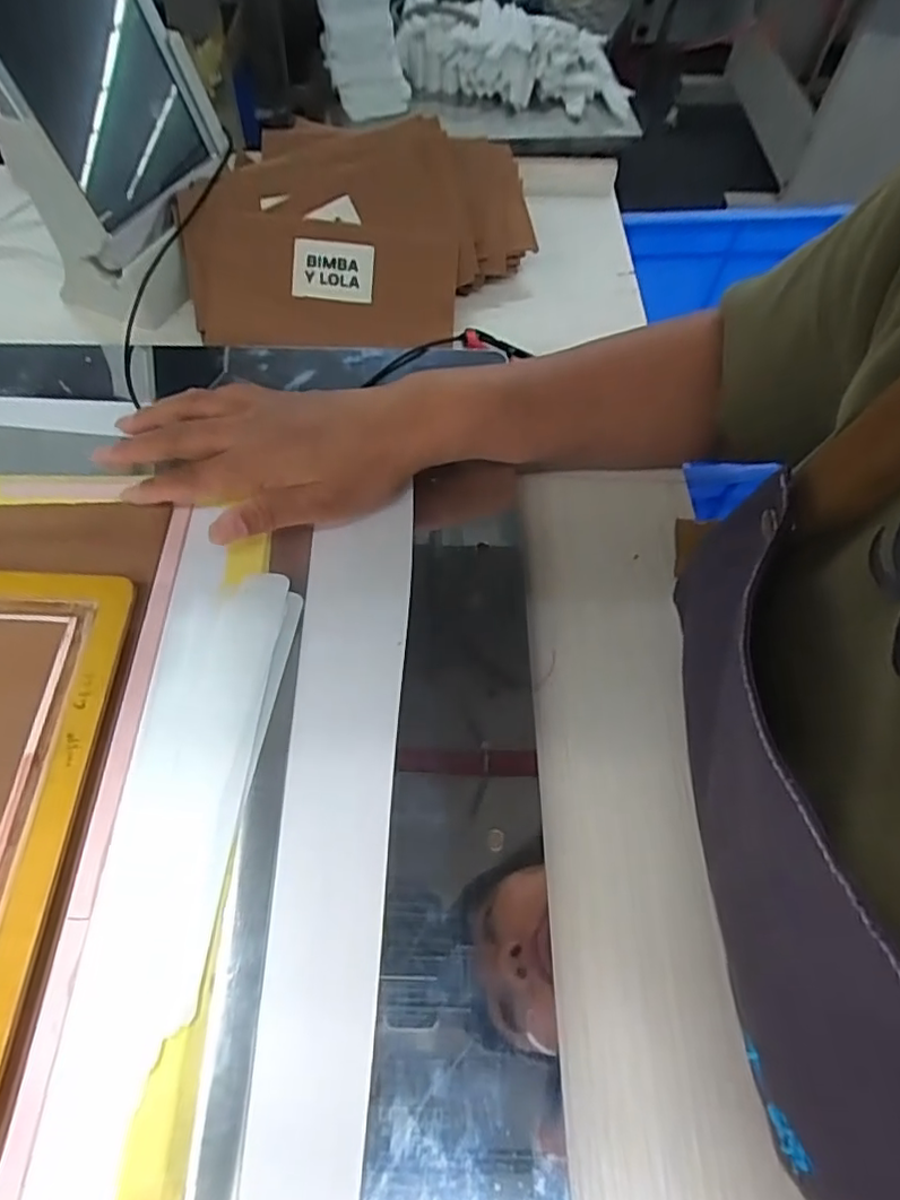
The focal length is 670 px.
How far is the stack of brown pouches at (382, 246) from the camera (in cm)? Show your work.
Edge pixels: (183, 250), (531, 221)
True size: about 27.6 cm
Size in pixels = sqrt((531 - 183)^2 + (250 - 221)^2) = 349 px
Distance from the camera = focal length * true size / size in pixels = 670 * 27.6 / 349 = 53.0 cm
